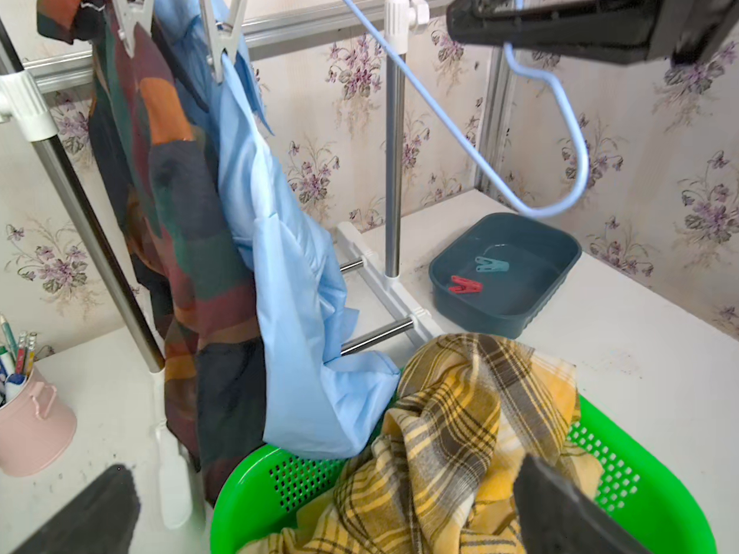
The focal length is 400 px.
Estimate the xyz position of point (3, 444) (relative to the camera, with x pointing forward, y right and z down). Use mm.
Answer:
(423, -422, 181)

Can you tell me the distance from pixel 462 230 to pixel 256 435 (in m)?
0.58

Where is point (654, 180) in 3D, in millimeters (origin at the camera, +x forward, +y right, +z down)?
(706, 467, -152)

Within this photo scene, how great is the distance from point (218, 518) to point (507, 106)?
2.853ft

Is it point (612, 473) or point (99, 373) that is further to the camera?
point (99, 373)

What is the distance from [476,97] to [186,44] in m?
0.72

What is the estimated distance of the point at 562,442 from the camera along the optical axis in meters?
0.39

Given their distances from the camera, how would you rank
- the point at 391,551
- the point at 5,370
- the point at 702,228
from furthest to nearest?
1. the point at 702,228
2. the point at 5,370
3. the point at 391,551

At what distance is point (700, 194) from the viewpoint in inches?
26.07

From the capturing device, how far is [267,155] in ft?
0.73

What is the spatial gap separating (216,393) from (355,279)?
363 millimetres

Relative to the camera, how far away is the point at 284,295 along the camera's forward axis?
253 mm

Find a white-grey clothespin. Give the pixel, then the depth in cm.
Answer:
[132, 7], 21.1 cm

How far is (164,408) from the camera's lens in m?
0.45

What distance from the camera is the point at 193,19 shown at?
0.26m

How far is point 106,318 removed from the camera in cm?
64.3

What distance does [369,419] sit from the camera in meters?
0.41

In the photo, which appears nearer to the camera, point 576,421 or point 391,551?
point 391,551
